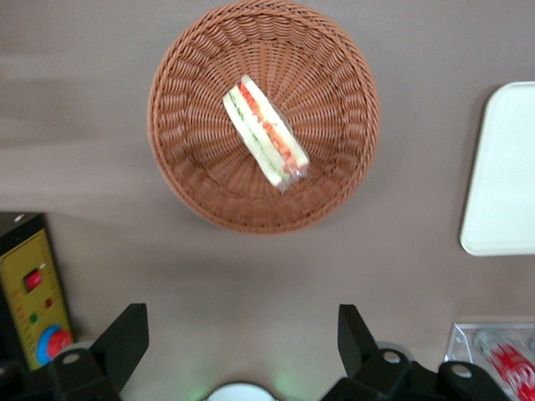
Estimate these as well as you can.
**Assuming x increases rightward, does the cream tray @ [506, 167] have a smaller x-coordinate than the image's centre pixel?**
No.

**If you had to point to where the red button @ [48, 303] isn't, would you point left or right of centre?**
Right.

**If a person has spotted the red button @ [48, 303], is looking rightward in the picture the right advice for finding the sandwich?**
Yes.

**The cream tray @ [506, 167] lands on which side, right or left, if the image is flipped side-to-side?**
Left.

